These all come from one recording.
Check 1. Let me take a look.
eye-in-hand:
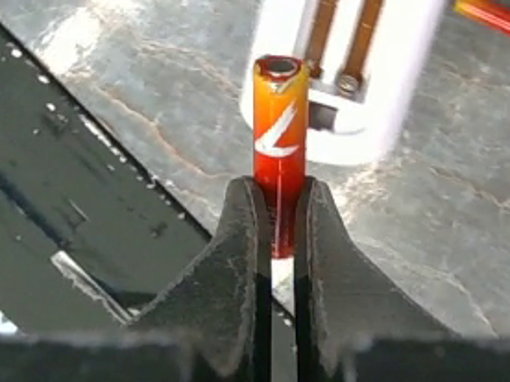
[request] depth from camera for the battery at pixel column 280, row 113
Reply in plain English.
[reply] It's 12.9 cm away.
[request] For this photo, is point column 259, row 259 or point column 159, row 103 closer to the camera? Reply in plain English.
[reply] Going with point column 259, row 259.
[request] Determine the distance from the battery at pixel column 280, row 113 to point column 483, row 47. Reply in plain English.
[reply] It's about 21.6 cm.
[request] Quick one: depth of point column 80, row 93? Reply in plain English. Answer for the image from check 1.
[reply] 35.9 cm from the camera.
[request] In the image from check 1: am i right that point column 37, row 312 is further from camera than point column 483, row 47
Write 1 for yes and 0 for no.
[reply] 1
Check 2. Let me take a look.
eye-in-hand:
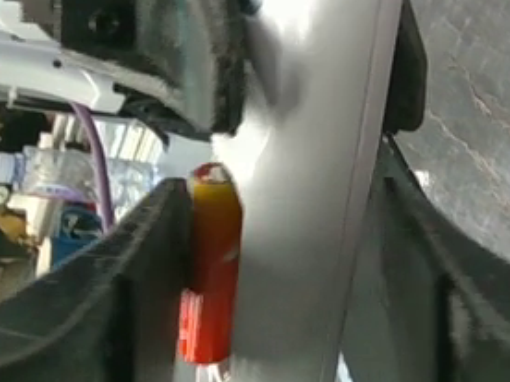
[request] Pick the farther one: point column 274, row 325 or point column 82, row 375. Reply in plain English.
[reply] It would be point column 274, row 325.
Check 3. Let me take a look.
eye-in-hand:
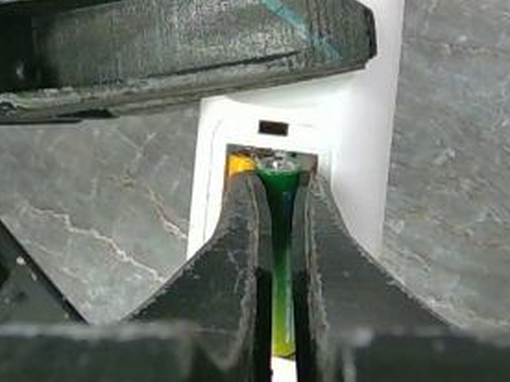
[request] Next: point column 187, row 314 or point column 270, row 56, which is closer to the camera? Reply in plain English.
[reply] Point column 187, row 314 is closest.
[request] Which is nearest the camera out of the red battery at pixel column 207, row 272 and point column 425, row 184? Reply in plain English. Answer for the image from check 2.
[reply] That would be the red battery at pixel column 207, row 272.
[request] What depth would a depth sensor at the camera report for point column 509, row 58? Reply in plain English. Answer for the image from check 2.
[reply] It's roughly 35.3 cm from the lens.
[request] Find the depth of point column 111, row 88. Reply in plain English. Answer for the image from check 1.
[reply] Depth: 35.5 cm.
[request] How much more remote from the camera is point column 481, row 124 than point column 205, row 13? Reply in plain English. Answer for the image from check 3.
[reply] I'd say 18.7 cm.
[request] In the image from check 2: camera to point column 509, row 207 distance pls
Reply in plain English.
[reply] It's about 34.5 cm away.
